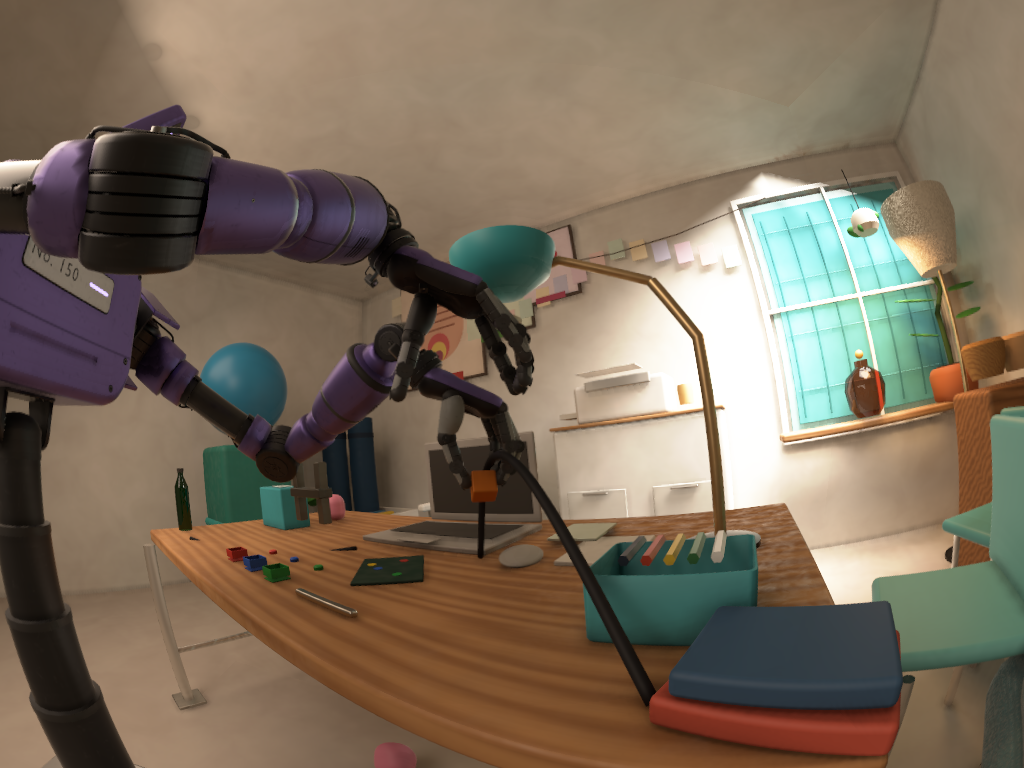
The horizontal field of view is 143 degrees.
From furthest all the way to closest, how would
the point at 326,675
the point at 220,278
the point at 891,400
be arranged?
the point at 220,278 > the point at 891,400 > the point at 326,675

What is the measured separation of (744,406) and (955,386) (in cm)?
159.3

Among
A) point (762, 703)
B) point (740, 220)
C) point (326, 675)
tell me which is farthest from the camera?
point (740, 220)

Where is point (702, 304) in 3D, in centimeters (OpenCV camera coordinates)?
(143.9, -60.1, 282.9)

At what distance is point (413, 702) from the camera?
33.6 centimetres

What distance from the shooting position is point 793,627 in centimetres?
27.0

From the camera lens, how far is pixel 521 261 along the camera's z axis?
2.834 feet

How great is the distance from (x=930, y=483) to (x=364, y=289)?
5772 mm

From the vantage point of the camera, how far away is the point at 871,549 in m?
1.83

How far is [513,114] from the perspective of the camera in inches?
84.48

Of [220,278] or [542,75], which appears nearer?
[542,75]

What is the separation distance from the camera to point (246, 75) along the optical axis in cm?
140.3

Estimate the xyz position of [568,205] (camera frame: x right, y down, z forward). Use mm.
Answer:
(485, -1531, 3266)

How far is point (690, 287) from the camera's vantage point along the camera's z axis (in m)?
2.88

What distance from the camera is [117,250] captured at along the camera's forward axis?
0.19 m

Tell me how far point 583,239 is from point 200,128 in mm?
3082

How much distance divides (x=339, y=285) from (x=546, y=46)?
11.475 feet

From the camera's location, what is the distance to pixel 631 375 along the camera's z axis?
2.60 m

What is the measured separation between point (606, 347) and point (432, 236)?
1870 mm

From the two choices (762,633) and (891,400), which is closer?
(762,633)

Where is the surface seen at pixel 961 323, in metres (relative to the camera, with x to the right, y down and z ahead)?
(3.313, -0.446, 1.672)

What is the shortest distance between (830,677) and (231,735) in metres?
1.79

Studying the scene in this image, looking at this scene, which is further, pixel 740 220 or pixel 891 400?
pixel 740 220
